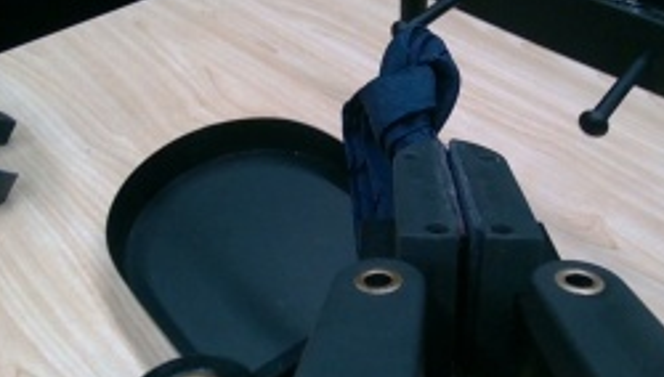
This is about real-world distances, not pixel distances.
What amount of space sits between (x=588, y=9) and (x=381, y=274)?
0.143 m

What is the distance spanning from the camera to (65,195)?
0.406 m

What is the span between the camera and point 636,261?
32.7 centimetres

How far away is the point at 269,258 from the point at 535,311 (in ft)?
0.946

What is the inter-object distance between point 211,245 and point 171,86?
7.21 inches

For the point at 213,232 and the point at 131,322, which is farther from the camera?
the point at 213,232

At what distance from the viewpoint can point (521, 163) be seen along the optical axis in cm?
39.3

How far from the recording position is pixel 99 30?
0.561 metres

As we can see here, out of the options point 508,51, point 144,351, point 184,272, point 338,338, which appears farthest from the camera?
point 508,51

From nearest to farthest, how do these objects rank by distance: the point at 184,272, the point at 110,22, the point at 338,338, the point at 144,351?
1. the point at 338,338
2. the point at 144,351
3. the point at 184,272
4. the point at 110,22

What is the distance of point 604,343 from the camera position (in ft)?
0.189

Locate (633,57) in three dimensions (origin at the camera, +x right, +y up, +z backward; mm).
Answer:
(96, 42, -172)

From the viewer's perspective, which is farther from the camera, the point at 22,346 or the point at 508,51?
the point at 508,51

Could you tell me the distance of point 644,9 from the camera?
1660 millimetres

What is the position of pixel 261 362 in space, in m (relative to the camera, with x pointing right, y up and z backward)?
(-0.035, -0.089, -0.303)

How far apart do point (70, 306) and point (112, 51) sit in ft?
0.891

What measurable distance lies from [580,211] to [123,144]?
0.324 m

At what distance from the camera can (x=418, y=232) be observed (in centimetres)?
7.9

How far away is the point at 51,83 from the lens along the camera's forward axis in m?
0.501

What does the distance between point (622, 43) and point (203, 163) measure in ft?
0.981

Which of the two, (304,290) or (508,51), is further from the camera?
(508,51)

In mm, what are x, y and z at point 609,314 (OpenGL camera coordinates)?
(31, -14, -62)

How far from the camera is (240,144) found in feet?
1.350
